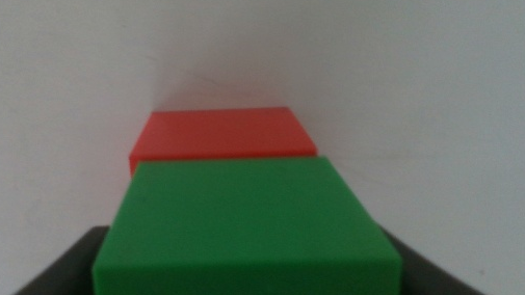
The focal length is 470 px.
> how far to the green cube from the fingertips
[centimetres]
around 3 cm
